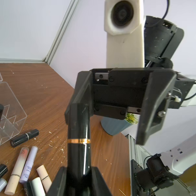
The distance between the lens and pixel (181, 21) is 55.4 centimeters.
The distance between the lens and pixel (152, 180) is 43.4 centimeters.
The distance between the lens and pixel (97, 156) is 41.5 centimeters.
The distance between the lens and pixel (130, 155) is 58.3 centimeters.
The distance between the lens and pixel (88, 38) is 64.6 centimeters.
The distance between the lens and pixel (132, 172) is 48.9 centimeters.
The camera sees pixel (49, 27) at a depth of 56.9 centimeters.
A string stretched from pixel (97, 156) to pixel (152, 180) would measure 21.9 centimeters.
